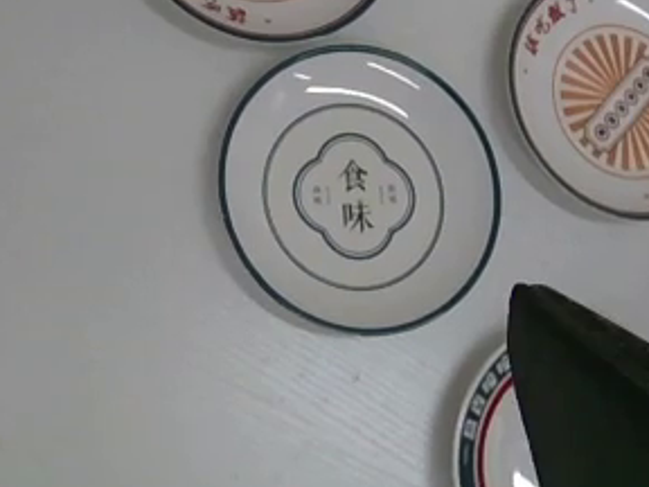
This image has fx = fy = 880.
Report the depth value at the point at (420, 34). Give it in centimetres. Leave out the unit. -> 58.2
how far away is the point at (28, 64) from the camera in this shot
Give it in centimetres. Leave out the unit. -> 49.8
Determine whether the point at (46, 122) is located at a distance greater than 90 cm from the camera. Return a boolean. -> false
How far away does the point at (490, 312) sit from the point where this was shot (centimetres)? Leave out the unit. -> 56.2
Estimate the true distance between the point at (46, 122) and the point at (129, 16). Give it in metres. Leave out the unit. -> 0.084
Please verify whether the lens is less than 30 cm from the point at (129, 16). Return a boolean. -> false
